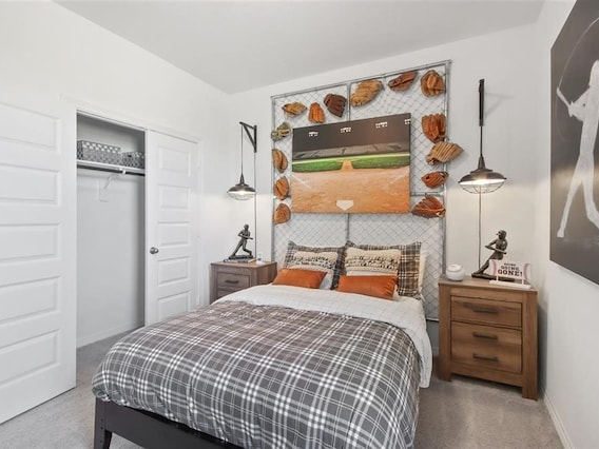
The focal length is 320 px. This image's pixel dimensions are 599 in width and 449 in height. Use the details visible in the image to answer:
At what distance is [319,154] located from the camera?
3381 mm

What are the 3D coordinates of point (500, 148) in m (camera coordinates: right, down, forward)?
(1.71, -0.65, 2.68)

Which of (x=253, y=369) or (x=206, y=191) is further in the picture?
(x=206, y=191)

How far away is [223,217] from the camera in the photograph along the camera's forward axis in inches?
152

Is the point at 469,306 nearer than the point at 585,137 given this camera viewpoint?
No

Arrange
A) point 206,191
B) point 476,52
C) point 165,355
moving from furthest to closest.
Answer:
point 206,191
point 476,52
point 165,355

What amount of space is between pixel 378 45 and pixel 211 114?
198 cm

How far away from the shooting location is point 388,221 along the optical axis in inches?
123

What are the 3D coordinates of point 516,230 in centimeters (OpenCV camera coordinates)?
(181, 5, 264)

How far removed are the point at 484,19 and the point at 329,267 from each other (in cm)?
237

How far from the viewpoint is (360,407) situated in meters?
1.13

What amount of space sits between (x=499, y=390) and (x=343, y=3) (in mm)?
3020

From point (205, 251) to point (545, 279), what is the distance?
315 cm

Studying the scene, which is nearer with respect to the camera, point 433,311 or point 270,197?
point 433,311

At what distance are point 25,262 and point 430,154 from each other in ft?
10.5

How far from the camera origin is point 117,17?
2473 mm

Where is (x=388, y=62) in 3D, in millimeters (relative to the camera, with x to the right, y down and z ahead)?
(871, -1583, 3095)

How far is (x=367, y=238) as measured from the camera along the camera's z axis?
10.5ft

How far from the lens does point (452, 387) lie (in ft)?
7.63

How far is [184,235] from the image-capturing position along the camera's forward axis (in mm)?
3389

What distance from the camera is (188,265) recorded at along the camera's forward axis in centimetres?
346

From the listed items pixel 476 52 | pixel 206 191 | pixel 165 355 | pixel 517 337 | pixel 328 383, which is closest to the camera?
pixel 328 383

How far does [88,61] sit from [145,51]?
611 millimetres
